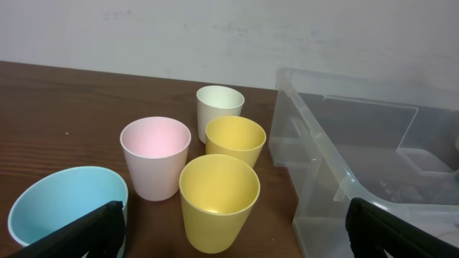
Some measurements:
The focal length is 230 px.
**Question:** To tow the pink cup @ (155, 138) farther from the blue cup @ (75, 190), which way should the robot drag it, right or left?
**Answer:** Right

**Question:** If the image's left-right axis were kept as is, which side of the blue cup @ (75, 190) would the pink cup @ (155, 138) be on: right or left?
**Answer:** Right

